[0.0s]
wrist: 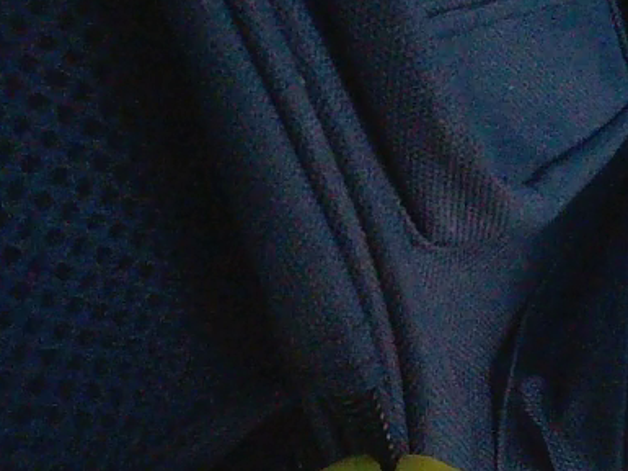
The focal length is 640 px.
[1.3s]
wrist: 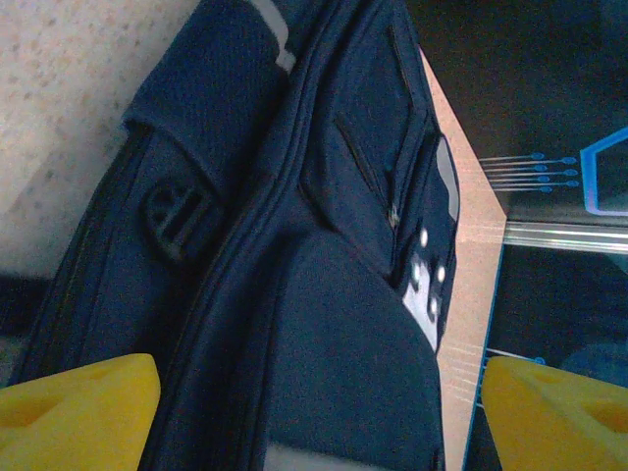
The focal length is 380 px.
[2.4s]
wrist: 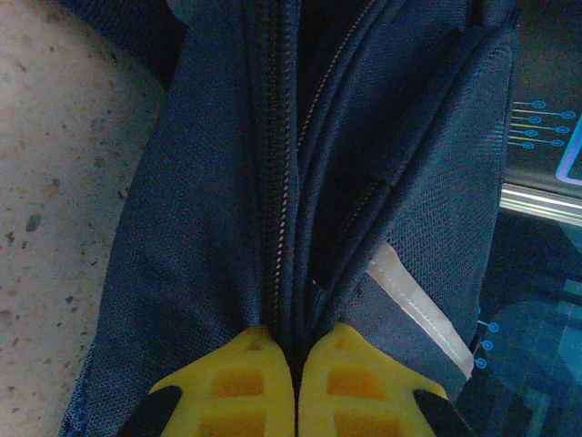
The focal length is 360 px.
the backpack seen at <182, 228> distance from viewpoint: 92 mm
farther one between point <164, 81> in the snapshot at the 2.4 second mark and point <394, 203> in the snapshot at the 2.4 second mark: Point <164, 81> in the snapshot at the 2.4 second mark
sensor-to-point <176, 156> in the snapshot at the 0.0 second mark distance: 84 mm
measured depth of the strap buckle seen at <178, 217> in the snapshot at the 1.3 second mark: 146 mm
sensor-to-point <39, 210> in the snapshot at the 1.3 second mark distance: 159 mm
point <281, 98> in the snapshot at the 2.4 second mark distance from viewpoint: 73 mm
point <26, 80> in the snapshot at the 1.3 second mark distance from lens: 153 mm
